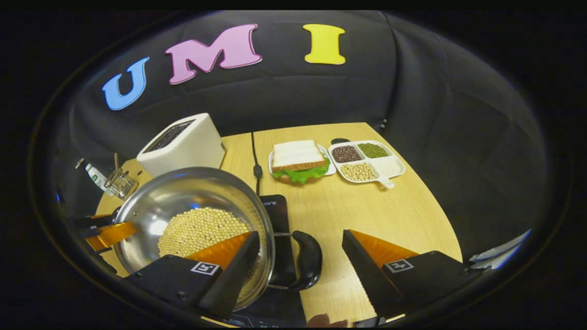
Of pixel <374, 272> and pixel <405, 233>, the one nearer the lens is pixel <374, 272>.
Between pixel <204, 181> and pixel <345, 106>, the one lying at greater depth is pixel <345, 106>.
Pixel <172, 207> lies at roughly 186 mm from the camera.
